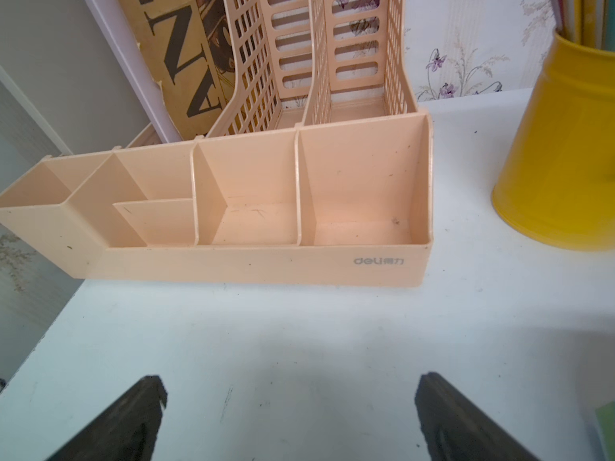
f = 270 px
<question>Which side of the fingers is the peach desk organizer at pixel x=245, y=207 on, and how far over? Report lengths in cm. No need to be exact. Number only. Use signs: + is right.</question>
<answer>-4</answer>
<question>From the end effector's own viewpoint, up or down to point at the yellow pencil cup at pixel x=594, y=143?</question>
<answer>up</answer>
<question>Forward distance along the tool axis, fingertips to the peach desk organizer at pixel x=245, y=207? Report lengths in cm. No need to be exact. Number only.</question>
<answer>16</answer>
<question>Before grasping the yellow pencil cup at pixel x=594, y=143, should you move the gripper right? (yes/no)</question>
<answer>Yes</answer>
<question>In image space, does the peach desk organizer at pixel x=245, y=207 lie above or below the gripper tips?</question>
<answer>Above</answer>
